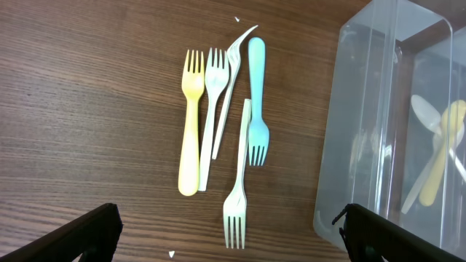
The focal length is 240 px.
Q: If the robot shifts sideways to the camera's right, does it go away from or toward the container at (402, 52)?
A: Toward
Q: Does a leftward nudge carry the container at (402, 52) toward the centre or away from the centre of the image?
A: Toward the centre
